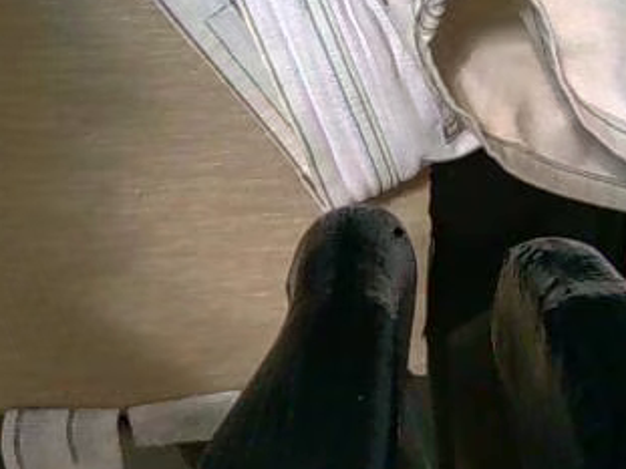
What depth would a depth sensor at the camera report for the point at (401, 19)? (Unit: centimeters) Answer in JSON. Answer: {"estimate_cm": 32.2}
From the camera, how far is the point at (421, 135)? (Unit: centimeters) Answer in JSON. Answer: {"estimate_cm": 35.4}
Depth reading at the point at (85, 83)? (Unit: centimeters) Answer in JSON. Answer: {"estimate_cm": 38.9}
camera to the point at (43, 411) distance pls
(Unit: centimeters) Answer in JSON. Answer: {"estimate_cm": 53.1}
